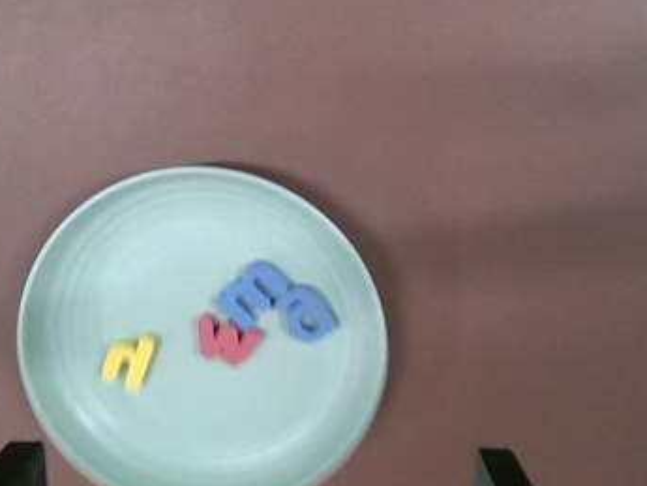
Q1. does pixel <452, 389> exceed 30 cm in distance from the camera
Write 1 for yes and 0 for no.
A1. 1

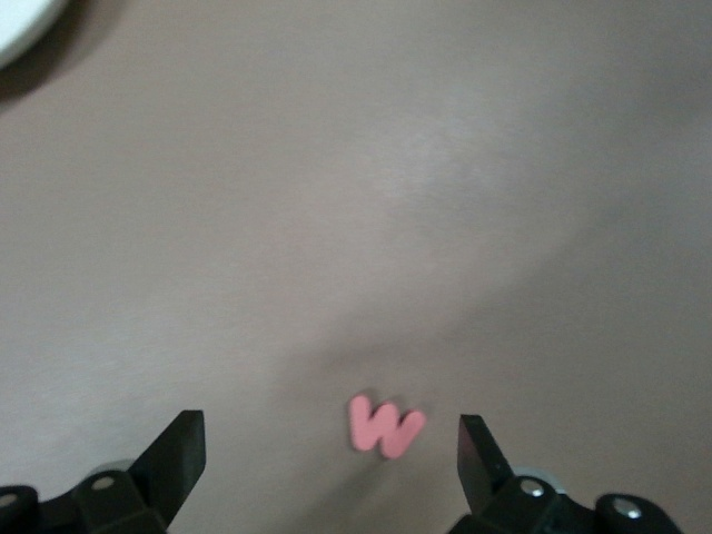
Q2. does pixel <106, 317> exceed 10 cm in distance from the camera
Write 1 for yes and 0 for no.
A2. 1

